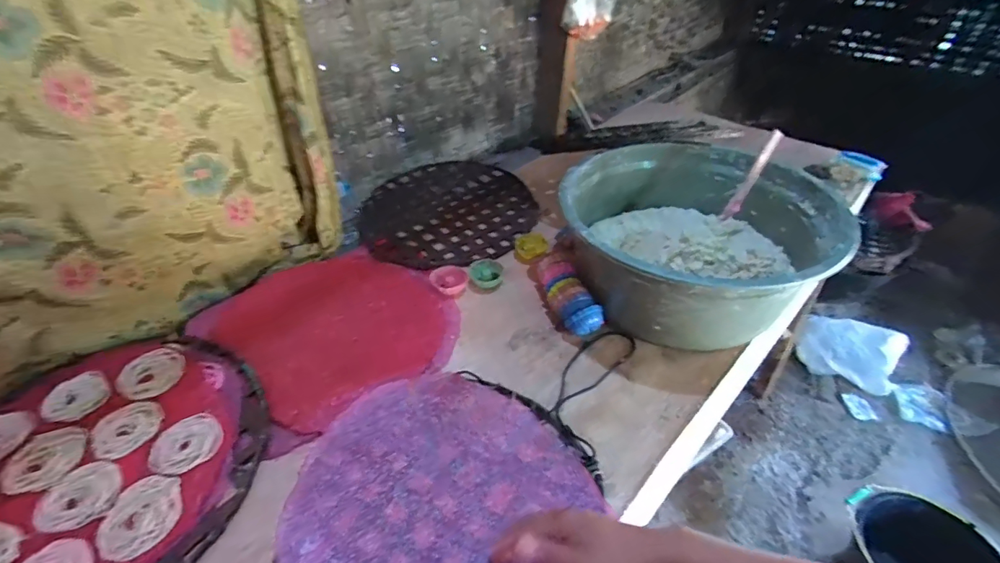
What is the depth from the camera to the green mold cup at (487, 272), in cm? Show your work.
Edges: (468, 273), (502, 273)
True size across the view ≈ 6.1 cm
Size in pixels = 502 − 468 = 34 px
Focal length ≈ 460 px
Depth = focal length × true size / size in pixels = 460 × 6.1 / 34 = 82.5 cm
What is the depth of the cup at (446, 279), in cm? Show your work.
Edges: (428, 279), (469, 279)
True size across the view ≈ 7.1 cm
Size in pixels = 469 − 428 = 41 px
Depth = focal length × true size / size in pixels = 460 × 7.1 / 41 = 79.7 cm
